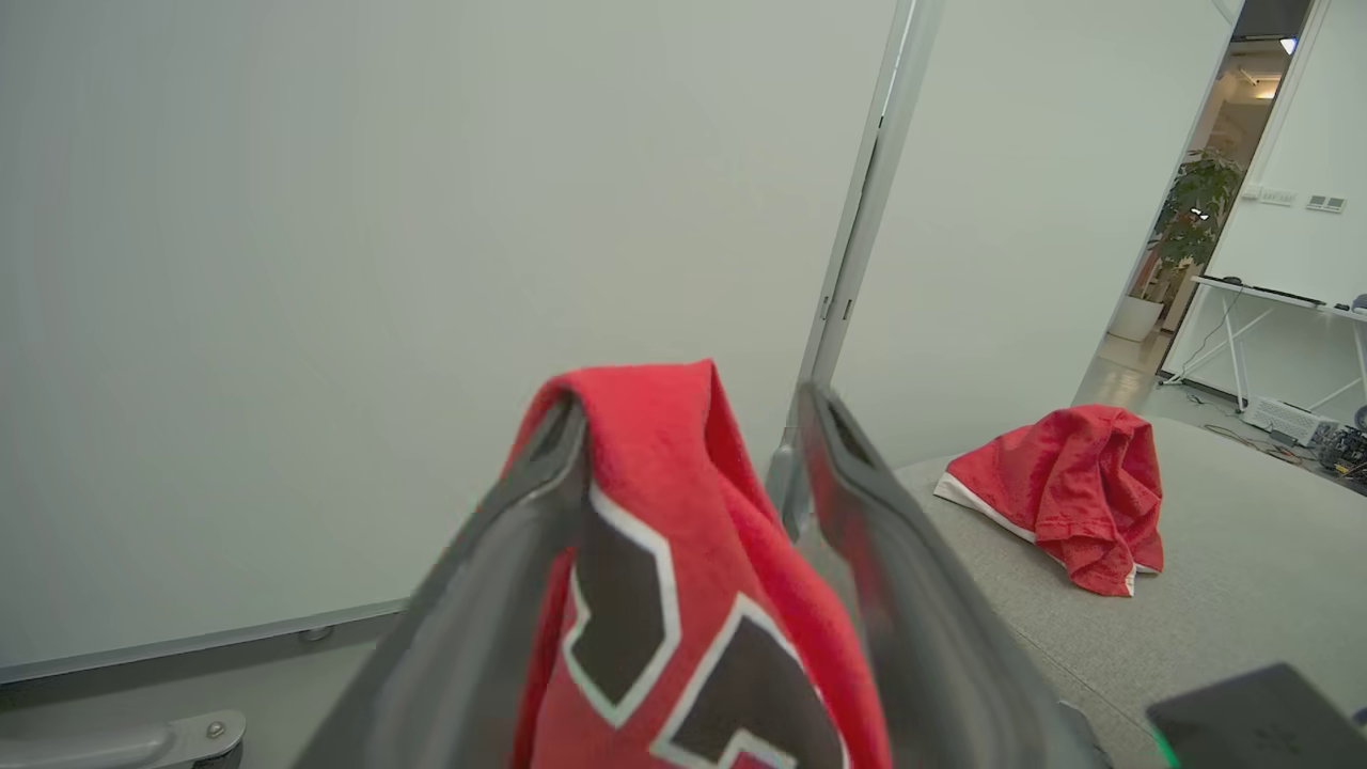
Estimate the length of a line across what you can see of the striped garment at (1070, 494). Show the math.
Actual span ≈ 14.9 cm
Endpoints: (1037, 546), (1124, 410)
Span in pixels = sqrt((1124 - 1037)^2 + (546 - 410)^2) = 161 px
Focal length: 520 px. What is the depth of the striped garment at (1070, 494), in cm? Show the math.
Depth = focal length * actual span / span in pixels = 520 * 14.9 / 161 = 48.1 cm
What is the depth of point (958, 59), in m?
0.743
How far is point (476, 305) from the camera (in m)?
0.554
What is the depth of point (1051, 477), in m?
0.485
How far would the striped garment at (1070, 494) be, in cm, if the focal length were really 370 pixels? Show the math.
Depth = focal length * actual span / span in pixels = 370 * 14.9 / 161 = 34.2 cm
